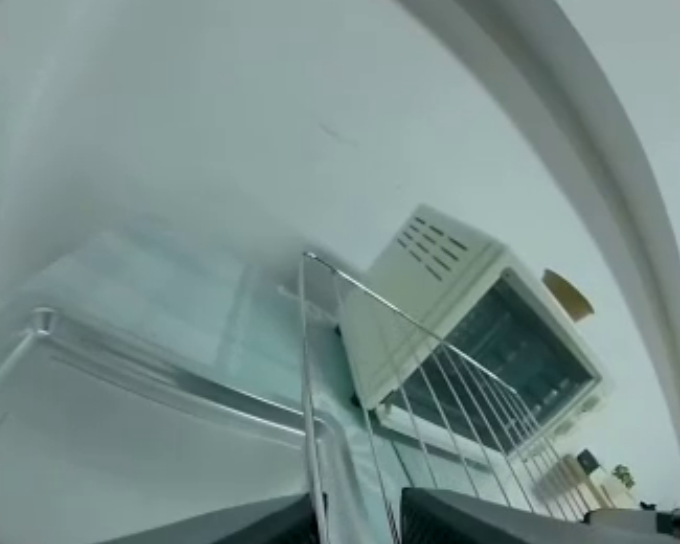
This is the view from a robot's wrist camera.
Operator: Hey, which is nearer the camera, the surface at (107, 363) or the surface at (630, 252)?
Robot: The surface at (107, 363)
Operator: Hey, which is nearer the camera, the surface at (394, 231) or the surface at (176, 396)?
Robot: The surface at (176, 396)
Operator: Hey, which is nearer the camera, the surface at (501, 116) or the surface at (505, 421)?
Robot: The surface at (505, 421)
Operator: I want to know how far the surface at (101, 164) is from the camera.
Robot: 55.1 cm
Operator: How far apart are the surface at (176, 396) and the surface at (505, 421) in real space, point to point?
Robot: 52.9 cm
